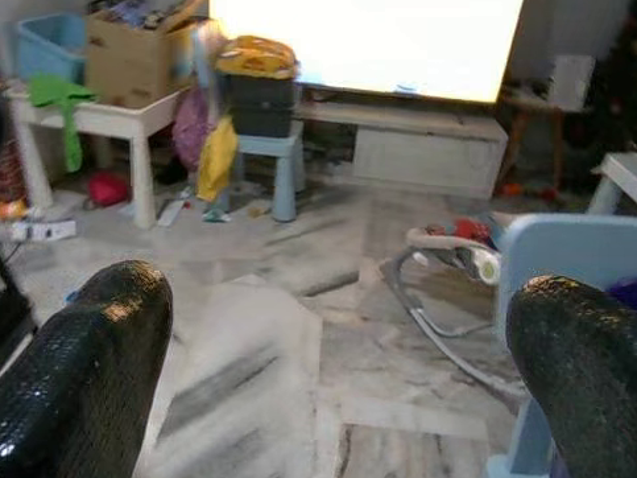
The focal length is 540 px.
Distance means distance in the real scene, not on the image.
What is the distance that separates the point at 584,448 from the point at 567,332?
0.017 metres

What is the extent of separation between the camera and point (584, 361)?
0.259ft

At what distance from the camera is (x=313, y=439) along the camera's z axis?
3.697 feet

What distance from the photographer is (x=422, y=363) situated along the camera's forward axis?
53.51 inches

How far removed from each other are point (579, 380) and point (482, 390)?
130.7cm

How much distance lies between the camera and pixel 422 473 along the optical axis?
3.536ft

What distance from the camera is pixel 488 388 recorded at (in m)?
1.295

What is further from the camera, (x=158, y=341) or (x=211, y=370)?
(x=211, y=370)

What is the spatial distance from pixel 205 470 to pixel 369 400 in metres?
0.402

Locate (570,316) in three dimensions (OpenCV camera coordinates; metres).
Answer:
(0.039, 0.012, 0.083)

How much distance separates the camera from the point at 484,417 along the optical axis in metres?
1.217

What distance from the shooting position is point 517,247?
633mm

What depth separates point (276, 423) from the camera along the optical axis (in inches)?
45.51

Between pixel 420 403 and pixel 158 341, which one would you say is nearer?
pixel 158 341

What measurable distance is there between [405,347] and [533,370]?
1.349 metres

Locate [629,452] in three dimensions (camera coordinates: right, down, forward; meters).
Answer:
(0.040, 0.027, 0.069)

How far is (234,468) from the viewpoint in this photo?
1049mm

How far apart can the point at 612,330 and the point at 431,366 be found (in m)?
1.335

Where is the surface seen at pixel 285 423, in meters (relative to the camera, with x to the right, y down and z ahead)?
(-0.073, 0.401, 1.158)

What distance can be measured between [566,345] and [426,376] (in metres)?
1.295
